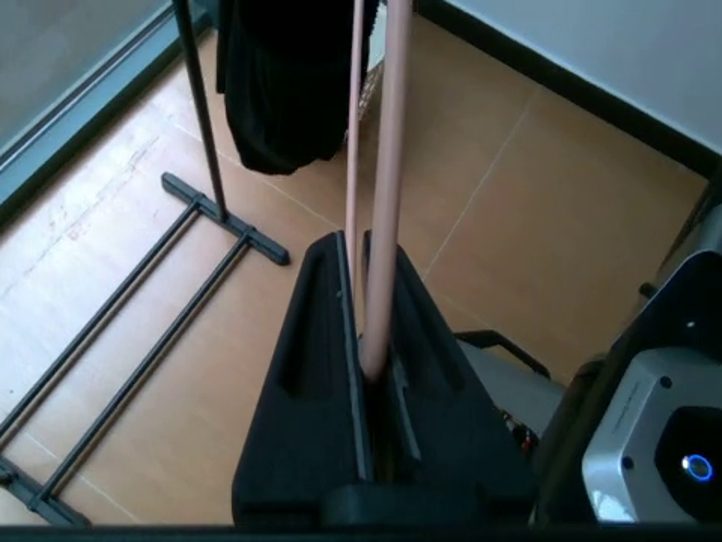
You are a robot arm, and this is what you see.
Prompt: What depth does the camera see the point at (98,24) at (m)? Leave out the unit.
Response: 1.211

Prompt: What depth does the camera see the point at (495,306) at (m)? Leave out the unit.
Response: 1.307

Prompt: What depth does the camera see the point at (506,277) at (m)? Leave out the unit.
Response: 1.342

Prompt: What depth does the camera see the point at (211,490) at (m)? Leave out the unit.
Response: 1.032

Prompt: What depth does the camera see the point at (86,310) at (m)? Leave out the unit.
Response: 1.116

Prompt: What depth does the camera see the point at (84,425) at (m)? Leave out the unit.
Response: 1.028

